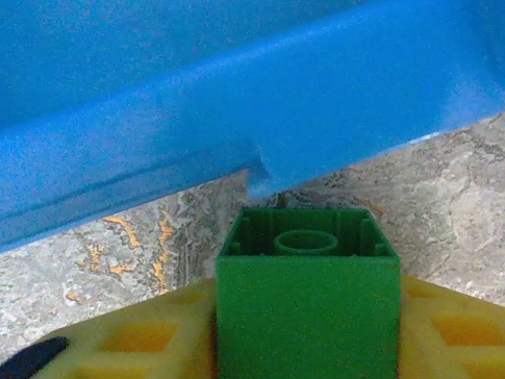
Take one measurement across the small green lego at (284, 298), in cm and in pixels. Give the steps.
Real size: about 3.1 cm
Edge pixels: (217, 298), (399, 298)
Size in the image = 399 - 217 = 182 px
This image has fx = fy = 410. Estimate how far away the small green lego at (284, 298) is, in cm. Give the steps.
Distance from the camera = focal length * real size / size in the image = 410 * 3.1 / 182 = 7.0 cm
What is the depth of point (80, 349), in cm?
6.1
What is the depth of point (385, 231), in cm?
10.1
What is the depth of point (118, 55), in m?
0.093
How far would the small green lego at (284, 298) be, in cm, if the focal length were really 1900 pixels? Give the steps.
Distance from the camera = focal length * real size / size in the image = 1900 * 3.1 / 182 = 32.4 cm
